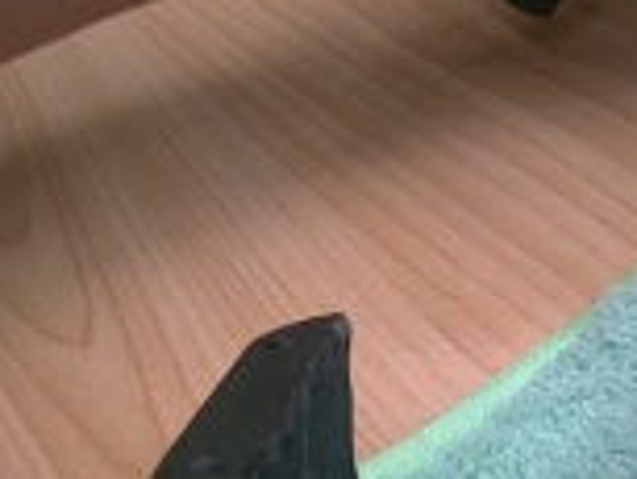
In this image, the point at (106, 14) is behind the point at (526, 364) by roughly 1.8 in.
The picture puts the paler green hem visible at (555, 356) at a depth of 6.0 in.
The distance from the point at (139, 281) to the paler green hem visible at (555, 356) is 3.5 in.
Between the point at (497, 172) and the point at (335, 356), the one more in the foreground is the point at (335, 356).
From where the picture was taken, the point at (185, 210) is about 8.2 in away.
